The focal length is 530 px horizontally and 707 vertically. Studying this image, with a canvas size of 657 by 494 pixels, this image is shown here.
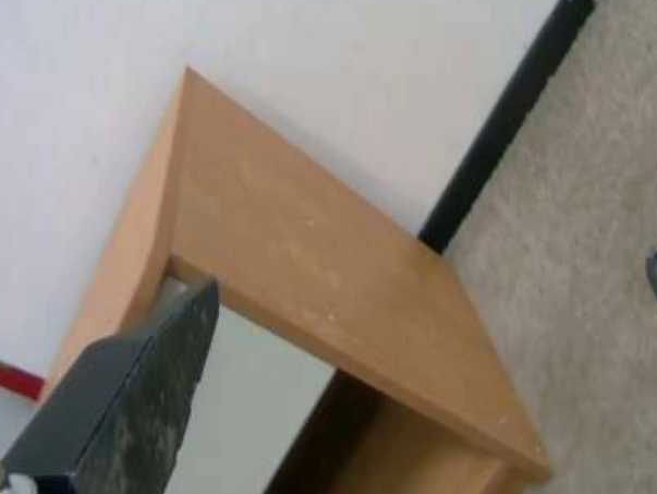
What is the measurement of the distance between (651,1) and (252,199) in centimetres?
56.7

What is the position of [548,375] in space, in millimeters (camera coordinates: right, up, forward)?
(263, -116, 614)

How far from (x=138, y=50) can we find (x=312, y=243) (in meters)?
0.302

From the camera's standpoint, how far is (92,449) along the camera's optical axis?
3.18 inches

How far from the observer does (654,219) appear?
1.859ft

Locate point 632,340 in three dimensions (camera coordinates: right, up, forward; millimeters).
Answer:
(325, -76, 536)

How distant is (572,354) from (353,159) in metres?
0.358

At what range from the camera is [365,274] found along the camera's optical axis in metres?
0.583

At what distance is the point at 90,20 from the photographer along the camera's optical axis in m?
0.650

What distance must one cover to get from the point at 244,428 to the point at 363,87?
0.407 metres

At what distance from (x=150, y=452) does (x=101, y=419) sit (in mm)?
16

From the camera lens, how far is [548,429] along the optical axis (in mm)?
587

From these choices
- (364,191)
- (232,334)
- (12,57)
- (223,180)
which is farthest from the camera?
(364,191)

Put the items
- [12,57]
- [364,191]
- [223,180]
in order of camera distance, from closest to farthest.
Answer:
[223,180] < [12,57] < [364,191]

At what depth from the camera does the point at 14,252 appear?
73.8 cm

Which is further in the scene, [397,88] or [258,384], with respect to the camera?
[397,88]

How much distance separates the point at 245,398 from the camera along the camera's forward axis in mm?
450

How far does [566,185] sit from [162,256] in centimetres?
54.5

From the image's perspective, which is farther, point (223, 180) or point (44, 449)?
point (223, 180)

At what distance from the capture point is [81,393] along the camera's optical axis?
0.090 m

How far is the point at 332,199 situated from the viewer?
2.216 feet

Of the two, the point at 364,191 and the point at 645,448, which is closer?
the point at 645,448

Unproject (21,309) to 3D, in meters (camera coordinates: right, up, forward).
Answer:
(-0.409, -0.062, 0.769)
